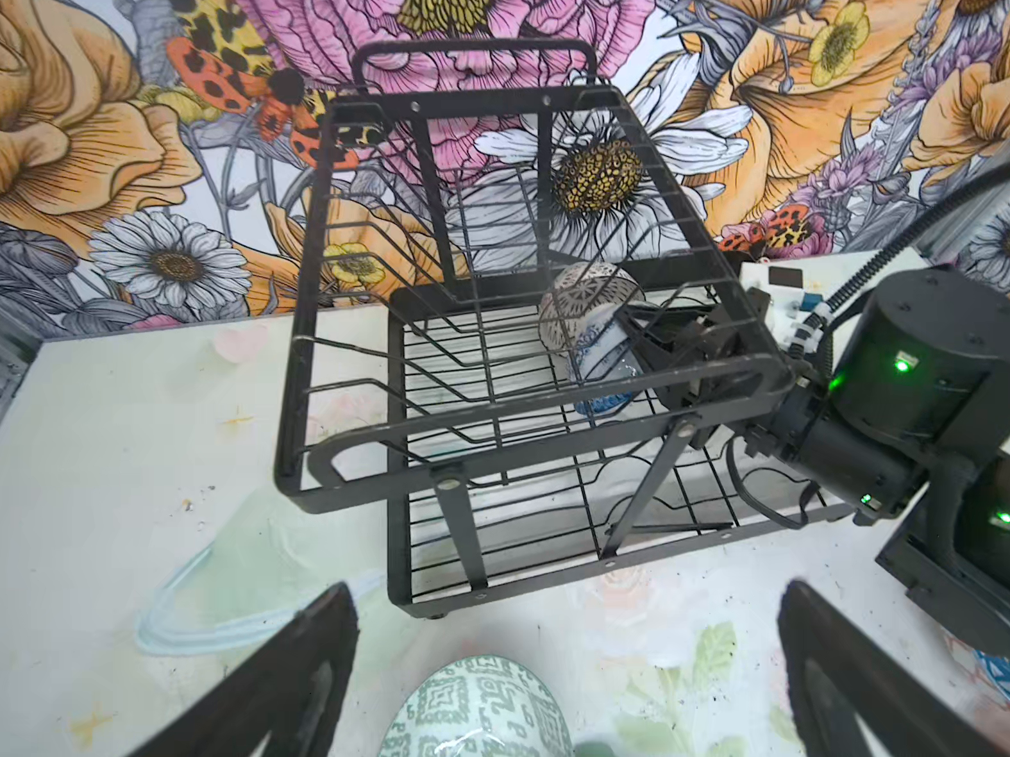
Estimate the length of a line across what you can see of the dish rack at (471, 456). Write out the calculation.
Actual size ≈ 21.5 cm
Opposite edges: (295, 311), (781, 353)
Size in the image = √((781 - 295)² + (353 - 311)²) = 488 px
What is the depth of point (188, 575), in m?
0.346
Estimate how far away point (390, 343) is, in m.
0.409
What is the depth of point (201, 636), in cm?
32.5
